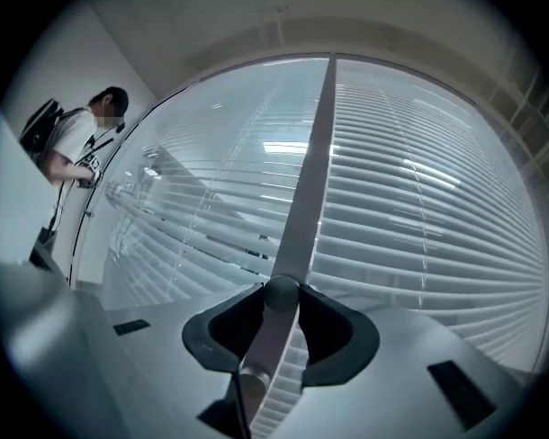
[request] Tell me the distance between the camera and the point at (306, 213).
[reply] 137 millimeters
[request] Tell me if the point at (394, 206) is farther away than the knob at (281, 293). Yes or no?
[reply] Yes
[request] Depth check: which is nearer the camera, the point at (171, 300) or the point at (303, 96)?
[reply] The point at (171, 300)
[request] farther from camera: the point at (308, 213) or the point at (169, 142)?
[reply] The point at (169, 142)
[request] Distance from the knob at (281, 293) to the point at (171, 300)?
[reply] 174 millimeters
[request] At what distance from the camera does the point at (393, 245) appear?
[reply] 118 millimeters
